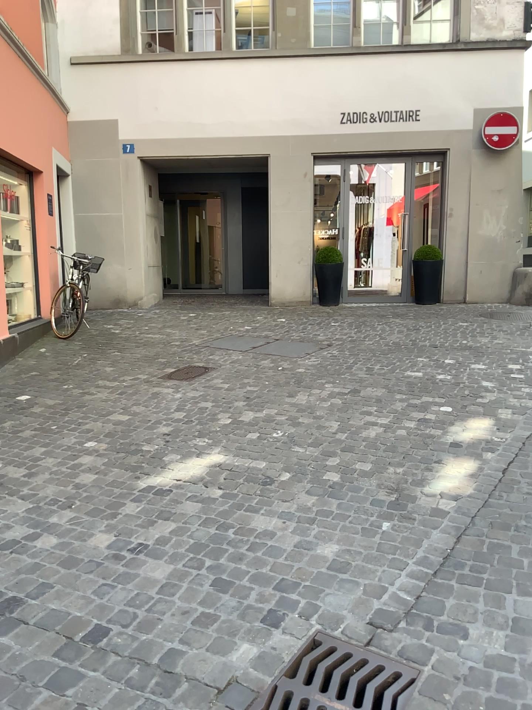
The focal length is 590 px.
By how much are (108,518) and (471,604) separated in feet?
5.45

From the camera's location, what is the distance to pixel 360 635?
6.59 feet

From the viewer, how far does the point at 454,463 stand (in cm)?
335

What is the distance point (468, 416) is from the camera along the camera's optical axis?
4133 mm

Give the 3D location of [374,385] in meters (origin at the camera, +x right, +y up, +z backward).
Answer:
(0.88, -0.27, -4.86)

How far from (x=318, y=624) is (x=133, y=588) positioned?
2.41 ft

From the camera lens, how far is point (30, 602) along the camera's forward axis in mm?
2236

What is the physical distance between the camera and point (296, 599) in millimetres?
2205

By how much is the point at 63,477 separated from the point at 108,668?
63.7 inches

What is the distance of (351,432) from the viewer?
153 inches

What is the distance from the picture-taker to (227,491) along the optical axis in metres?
3.10

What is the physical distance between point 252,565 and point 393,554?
23.2 inches

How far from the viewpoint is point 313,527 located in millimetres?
2711

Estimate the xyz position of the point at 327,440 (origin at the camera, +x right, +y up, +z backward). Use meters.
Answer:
(0.38, -0.56, -3.75)

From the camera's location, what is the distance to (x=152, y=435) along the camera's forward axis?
3951 mm

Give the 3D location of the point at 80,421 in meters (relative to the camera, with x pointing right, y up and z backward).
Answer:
(-1.35, -0.50, -4.27)

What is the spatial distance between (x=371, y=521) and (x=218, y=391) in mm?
2375

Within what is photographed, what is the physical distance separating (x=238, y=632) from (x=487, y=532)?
48.2 inches
